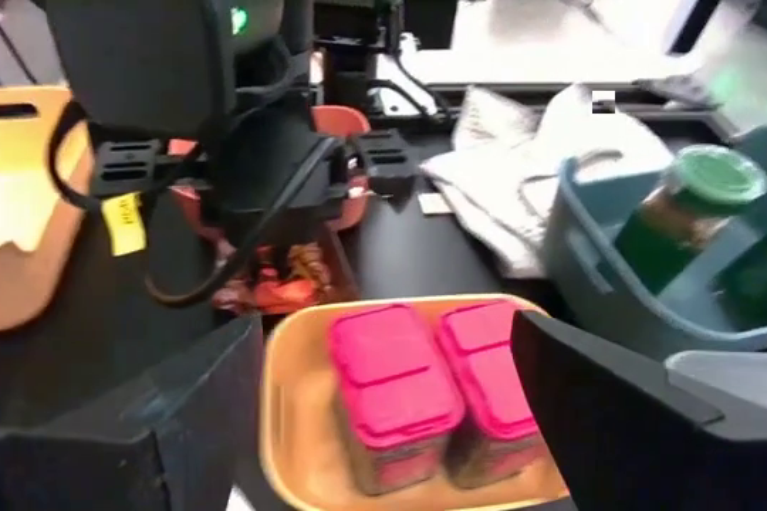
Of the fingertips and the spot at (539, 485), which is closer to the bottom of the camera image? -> the spot at (539, 485)
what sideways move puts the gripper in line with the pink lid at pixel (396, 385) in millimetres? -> 13 to the right
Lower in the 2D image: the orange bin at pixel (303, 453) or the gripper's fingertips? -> the orange bin at pixel (303, 453)
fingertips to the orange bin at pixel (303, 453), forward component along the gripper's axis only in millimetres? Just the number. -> 109
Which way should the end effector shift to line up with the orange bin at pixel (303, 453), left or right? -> left
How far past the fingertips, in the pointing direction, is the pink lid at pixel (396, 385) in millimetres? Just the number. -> 74
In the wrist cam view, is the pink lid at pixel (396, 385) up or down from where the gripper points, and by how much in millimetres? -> 69 down
